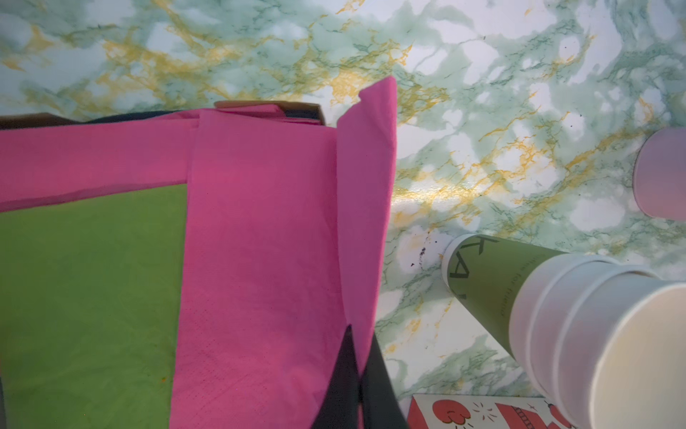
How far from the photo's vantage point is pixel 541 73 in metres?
0.251

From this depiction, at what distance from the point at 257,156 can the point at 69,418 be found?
0.176 m

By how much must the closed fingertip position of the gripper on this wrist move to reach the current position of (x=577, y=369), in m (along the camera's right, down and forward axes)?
(0.105, 0.024, 0.018)

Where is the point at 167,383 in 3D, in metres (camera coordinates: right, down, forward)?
(-0.114, 0.104, 0.146)

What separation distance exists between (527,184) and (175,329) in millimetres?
331

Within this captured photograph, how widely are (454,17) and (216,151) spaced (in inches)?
9.24

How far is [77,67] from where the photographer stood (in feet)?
0.542

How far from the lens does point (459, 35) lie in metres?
0.227

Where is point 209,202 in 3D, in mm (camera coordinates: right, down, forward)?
(-87, 0, 145)

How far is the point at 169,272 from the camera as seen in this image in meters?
0.145

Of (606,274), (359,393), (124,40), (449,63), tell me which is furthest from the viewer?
(449,63)

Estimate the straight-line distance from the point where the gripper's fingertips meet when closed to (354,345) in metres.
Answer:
0.015

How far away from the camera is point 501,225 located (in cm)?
25.8

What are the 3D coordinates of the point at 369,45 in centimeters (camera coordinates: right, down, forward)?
(1.4, -12.8, 21.0)

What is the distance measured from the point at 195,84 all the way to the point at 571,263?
27.5 cm

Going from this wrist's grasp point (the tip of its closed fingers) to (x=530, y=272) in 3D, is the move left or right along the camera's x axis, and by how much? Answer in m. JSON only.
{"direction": "right", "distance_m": 0.110}

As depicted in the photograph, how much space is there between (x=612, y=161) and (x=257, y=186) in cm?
39.3

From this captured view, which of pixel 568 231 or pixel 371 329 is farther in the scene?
pixel 568 231

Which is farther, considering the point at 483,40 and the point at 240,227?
the point at 483,40

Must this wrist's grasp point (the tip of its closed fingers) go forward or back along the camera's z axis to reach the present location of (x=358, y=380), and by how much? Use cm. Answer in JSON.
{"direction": "back", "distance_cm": 2.6}

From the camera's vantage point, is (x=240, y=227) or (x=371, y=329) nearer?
(x=371, y=329)

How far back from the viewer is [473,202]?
9.77 inches

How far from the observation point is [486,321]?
0.180 meters

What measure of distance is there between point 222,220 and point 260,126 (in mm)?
59

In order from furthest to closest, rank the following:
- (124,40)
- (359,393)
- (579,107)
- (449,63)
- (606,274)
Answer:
(579,107) > (449,63) > (124,40) > (606,274) > (359,393)

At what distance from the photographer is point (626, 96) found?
27.9 centimetres

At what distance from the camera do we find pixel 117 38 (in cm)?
16.9
